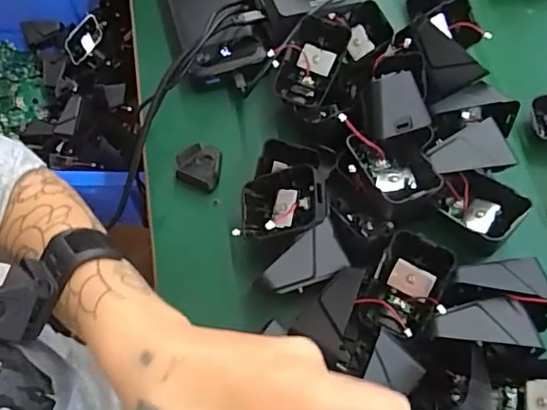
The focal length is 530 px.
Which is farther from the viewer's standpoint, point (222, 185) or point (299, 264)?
point (222, 185)

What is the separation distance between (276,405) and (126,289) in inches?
4.34

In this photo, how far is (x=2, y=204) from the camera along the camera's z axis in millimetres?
330

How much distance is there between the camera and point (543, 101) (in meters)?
0.440

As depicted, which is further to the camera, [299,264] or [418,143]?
[418,143]

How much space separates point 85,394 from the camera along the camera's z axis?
417 millimetres

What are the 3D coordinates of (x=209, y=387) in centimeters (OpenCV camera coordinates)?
(-2.6, 7.4, 21.3)

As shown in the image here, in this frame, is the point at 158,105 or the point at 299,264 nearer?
the point at 299,264

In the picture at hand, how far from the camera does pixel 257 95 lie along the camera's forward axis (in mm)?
446

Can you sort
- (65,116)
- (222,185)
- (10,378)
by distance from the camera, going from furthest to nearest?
(65,116), (222,185), (10,378)

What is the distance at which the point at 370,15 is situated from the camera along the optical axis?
453mm

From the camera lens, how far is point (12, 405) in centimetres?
25.8

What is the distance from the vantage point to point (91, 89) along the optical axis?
2.517 feet

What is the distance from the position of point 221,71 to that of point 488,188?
9.24 inches

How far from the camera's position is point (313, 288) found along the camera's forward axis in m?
0.363

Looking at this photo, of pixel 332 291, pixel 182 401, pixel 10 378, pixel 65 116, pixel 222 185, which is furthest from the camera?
pixel 65 116

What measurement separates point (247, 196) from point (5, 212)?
0.161m

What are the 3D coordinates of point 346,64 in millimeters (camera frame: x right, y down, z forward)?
(63, -122, 459)

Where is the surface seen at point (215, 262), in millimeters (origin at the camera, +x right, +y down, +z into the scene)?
(-46, 45, 416)

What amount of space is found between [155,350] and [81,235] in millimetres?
107

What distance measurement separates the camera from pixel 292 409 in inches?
8.05

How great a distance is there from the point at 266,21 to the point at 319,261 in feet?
0.727

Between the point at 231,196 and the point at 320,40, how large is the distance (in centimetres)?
14.2
